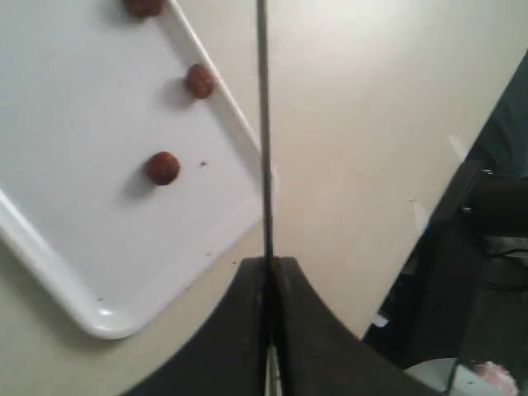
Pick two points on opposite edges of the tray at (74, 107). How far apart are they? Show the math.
Physical size ~ 22.4 cm
Opposite edges: (130, 19), (130, 334)
Size in pixels = 334 - 19 = 315 px
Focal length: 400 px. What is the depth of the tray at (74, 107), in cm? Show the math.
Distance from the camera = focal length * physical size / size in pixels = 400 * 22.4 / 315 = 28.4 cm
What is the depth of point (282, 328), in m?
0.086
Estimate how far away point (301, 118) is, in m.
0.389
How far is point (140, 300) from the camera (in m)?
0.293
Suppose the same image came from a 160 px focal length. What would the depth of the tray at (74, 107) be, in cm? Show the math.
Distance from the camera = focal length * physical size / size in pixels = 160 * 22.4 / 315 = 11.4 cm
